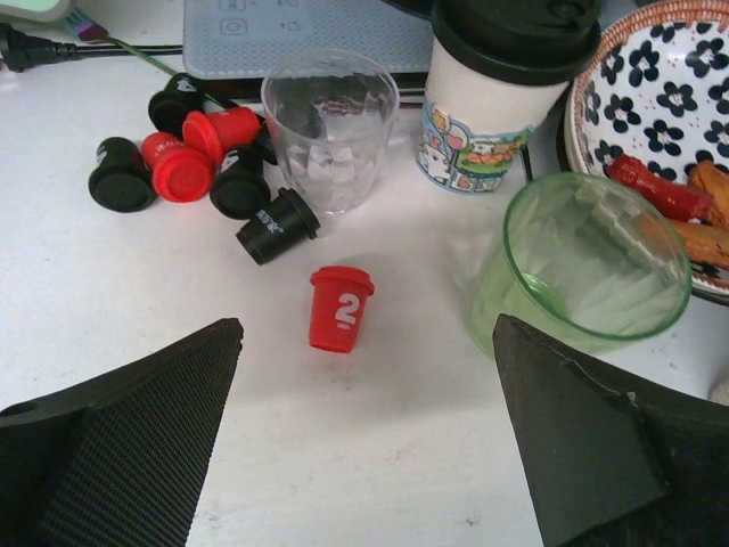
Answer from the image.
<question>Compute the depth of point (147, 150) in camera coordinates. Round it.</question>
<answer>28 cm.</answer>
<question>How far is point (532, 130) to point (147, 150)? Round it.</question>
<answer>23 cm.</answer>
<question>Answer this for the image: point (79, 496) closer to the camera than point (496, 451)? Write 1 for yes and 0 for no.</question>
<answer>1</answer>
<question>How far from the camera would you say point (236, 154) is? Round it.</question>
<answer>28 cm.</answer>
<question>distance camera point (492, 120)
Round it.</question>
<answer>25 cm.</answer>
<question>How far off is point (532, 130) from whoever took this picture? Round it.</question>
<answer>26 cm.</answer>
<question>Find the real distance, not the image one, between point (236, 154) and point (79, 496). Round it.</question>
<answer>24 cm.</answer>
